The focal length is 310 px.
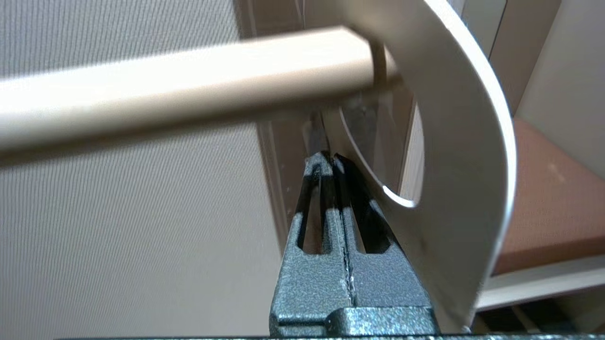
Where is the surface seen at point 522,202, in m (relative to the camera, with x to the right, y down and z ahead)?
(0.490, 0.063, 0.687)

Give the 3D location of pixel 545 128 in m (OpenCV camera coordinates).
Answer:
(0.666, -0.127, 0.845)

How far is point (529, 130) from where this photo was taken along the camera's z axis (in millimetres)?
894

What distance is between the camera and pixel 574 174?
742mm

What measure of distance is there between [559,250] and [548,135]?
364mm

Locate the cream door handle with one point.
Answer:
(189, 89)

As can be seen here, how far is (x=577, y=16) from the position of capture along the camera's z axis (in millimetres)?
712

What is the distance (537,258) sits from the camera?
2.084ft

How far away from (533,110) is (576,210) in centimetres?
34.4

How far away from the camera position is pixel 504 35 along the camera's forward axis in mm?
794

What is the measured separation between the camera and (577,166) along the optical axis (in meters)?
0.762

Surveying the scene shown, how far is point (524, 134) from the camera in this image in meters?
0.882

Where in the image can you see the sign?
(463, 142)

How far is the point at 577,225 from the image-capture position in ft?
2.067
